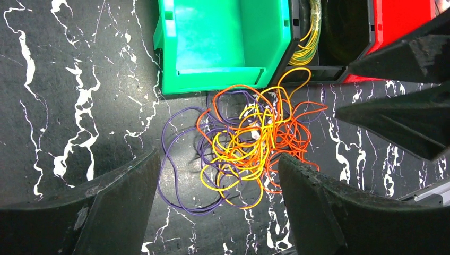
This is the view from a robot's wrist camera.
For the green bin at (222,38), what's the left/right correction for the gripper in centimetres? Use a full sentence.
Measured sideways from the fingers, the position of the green bin at (222,38) is 0.4 centimetres right.

